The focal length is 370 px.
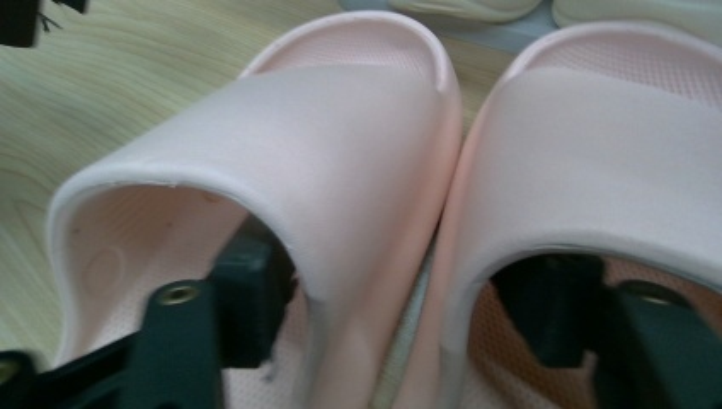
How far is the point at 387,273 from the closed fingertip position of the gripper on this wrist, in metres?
0.022

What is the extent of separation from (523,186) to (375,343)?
2.11 inches

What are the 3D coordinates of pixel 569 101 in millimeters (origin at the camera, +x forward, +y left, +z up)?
(96, -54, 27)

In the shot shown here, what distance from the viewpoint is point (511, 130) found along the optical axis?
3.73 inches

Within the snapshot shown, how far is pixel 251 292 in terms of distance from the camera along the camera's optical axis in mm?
70

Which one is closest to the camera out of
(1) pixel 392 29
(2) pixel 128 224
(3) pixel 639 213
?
(3) pixel 639 213

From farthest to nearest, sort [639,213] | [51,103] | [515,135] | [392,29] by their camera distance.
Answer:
[51,103] > [392,29] > [515,135] > [639,213]

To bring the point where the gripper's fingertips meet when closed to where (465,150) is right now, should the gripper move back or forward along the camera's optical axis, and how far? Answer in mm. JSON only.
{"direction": "forward", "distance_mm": 40}

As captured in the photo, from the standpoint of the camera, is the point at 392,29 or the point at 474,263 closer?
the point at 474,263

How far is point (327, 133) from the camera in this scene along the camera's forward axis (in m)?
0.079

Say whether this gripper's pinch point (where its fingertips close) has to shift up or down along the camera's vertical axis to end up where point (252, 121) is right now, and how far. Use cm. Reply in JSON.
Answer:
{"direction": "up", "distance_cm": 2.3}

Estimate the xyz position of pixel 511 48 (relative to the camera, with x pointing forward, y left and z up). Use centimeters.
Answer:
(18.7, -7.7, 7.9)

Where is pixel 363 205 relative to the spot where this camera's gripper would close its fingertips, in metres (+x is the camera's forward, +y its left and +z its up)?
(-0.033, 0.008, 0.006)

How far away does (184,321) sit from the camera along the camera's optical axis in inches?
2.38

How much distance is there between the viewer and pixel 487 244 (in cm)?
7.0

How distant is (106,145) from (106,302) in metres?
0.129

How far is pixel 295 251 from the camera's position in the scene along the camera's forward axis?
0.066 meters

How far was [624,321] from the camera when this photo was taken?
6.3 centimetres

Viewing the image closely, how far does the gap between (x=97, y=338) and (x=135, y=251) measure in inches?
1.21

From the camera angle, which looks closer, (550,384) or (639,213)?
(639,213)

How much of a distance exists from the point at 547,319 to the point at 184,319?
0.068m

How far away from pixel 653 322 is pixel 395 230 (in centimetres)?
5.3

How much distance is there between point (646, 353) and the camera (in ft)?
0.182

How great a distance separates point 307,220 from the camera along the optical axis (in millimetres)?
67

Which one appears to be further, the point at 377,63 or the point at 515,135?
the point at 377,63

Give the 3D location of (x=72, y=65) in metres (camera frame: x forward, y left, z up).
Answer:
(0.240, 0.188, 0.091)
